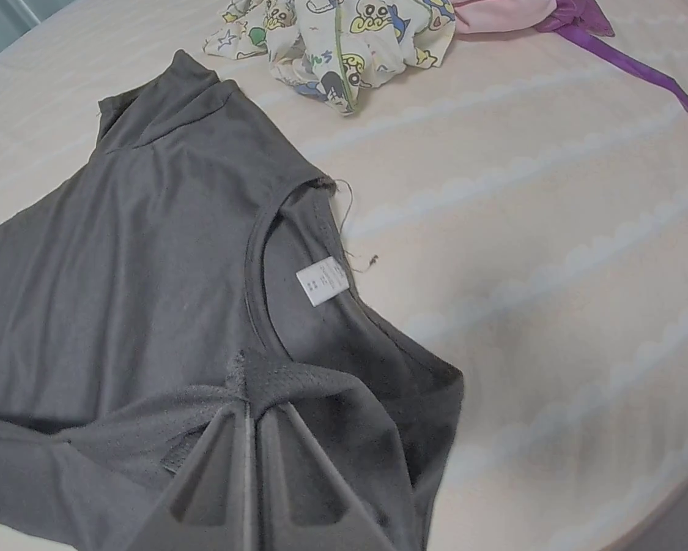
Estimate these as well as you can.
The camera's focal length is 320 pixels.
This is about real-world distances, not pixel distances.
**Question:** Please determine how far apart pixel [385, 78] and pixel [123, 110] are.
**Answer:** 11.1 inches

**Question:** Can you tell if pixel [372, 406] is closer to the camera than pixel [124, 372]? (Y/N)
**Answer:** Y

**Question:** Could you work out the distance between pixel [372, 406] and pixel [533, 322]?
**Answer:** 4.6 inches

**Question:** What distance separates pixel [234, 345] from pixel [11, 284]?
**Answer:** 10.2 inches

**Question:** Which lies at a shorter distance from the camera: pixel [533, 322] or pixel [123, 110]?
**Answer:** pixel [533, 322]

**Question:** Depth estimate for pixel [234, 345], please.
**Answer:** 7.3 inches

